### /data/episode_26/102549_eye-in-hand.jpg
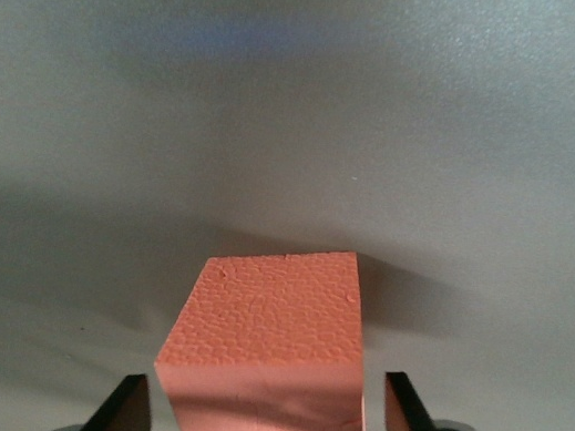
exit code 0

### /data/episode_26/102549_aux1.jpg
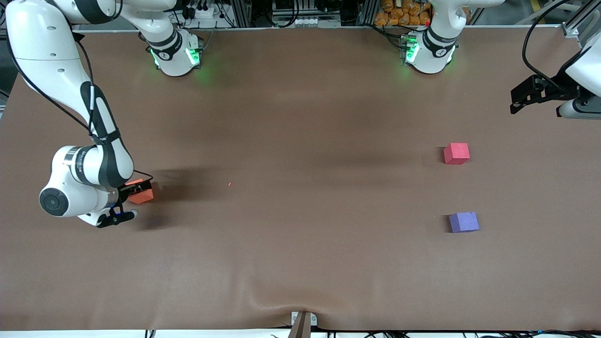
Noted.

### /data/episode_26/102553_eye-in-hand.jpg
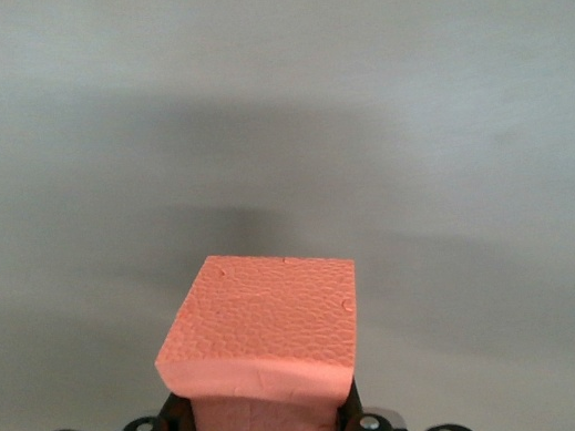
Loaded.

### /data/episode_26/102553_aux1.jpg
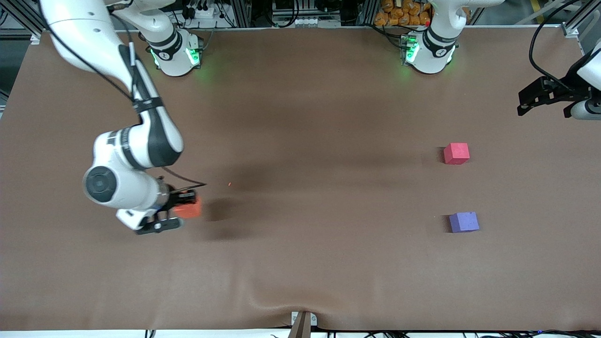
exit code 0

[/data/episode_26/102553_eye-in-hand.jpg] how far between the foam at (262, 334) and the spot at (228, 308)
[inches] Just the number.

0.6

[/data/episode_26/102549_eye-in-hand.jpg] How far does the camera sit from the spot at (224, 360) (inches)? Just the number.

4.8

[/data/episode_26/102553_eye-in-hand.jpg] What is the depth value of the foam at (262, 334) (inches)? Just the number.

5.1

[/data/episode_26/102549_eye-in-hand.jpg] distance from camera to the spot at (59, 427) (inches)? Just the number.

9.7

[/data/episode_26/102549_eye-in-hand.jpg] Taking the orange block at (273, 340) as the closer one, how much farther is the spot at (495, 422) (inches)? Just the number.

2.9

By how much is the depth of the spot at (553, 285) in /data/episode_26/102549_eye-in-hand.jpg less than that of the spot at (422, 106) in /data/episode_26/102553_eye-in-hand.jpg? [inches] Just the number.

3.8

